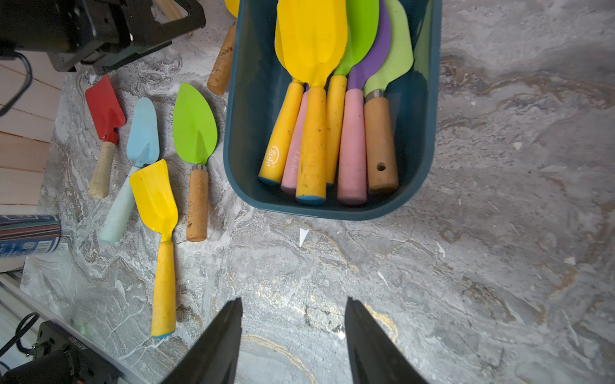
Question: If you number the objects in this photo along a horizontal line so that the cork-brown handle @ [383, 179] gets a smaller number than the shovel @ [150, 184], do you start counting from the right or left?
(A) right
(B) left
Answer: A

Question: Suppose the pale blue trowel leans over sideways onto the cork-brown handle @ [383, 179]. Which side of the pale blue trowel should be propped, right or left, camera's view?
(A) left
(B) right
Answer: B

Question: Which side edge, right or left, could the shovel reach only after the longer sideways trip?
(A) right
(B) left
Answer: A

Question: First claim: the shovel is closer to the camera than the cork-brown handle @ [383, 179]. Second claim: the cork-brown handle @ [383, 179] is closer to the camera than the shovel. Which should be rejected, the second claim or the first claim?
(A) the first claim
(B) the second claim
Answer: A

